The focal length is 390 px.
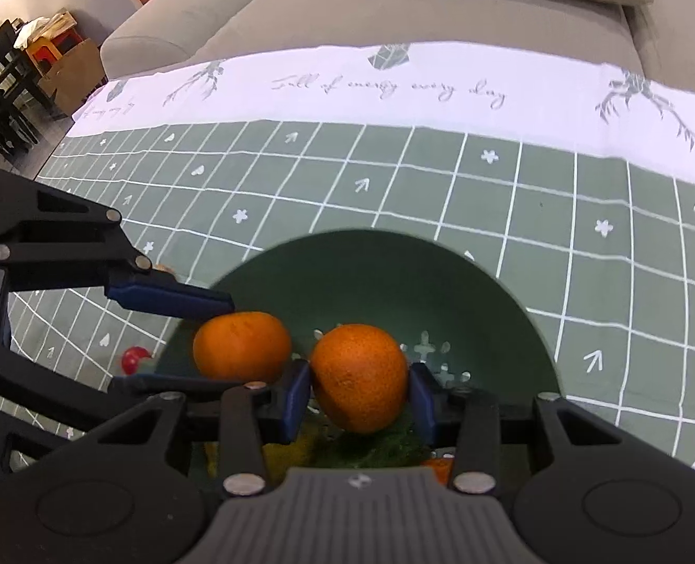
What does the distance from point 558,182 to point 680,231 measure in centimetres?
10.6

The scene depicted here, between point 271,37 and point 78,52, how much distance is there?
1.68m

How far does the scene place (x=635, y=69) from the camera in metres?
0.32

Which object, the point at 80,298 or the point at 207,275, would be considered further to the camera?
the point at 80,298

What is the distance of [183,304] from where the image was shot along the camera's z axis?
0.16 meters

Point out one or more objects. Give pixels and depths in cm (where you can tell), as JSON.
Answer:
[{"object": "grey sofa", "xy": [444, 13], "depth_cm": 40.4}, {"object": "small red fruit", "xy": [131, 359]}, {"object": "dark green bowl", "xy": [471, 281], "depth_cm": 16.9}]

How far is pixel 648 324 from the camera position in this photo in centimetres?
19.4

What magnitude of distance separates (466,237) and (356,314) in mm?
97

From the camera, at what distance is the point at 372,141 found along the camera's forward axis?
1.079 feet

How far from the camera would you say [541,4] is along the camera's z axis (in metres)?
0.37

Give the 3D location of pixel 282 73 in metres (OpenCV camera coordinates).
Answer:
(-0.082, -0.258, 0.433)

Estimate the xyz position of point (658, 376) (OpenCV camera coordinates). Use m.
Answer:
(0.189, 0.059, 0.179)

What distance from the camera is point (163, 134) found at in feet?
1.48

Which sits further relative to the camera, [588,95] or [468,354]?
[588,95]

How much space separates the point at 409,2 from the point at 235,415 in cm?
55.4

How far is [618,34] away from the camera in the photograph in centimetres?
34.0

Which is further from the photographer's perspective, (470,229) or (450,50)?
(450,50)

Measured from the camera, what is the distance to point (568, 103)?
0.29m
